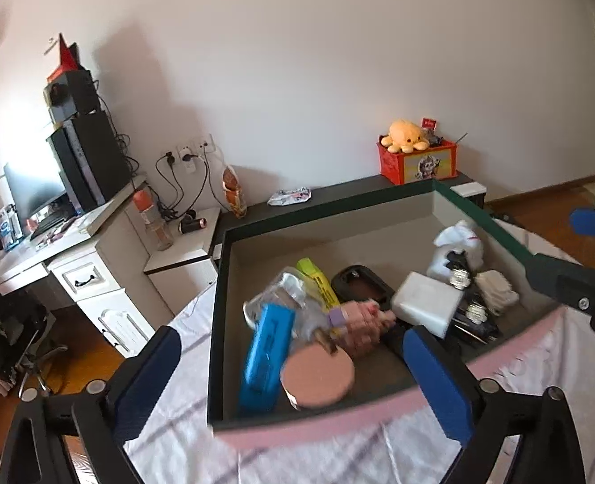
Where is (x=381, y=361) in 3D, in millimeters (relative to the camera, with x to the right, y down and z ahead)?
(66, 93, 194)

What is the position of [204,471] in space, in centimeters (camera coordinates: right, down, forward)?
(-6.7, 16.8, 14.1)

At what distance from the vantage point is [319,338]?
0.543 feet

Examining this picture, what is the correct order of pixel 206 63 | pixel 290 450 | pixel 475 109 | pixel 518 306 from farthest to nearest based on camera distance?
pixel 475 109, pixel 206 63, pixel 518 306, pixel 290 450

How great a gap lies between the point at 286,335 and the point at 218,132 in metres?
1.119

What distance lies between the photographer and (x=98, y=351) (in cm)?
116.6

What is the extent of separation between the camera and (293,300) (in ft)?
0.669

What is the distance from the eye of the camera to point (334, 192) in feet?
3.882

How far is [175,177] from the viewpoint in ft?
3.761

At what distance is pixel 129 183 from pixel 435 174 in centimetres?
133.9

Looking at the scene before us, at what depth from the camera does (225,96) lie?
101.5cm

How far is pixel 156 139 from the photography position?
1.056m

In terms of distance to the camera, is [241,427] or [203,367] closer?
[241,427]

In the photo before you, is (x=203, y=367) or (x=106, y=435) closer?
(x=106, y=435)

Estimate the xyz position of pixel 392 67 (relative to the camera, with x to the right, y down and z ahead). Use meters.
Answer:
(0.433, -0.791, 1.015)

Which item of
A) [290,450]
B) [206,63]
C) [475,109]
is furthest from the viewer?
[475,109]

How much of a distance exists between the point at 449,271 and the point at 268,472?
212 mm

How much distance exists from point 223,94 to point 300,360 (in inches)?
44.92

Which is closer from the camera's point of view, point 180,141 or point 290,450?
point 290,450

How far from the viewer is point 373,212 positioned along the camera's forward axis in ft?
1.088

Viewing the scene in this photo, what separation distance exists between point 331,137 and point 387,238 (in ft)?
3.144

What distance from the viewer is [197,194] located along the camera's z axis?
1.204 meters

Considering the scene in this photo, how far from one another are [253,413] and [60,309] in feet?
7.768
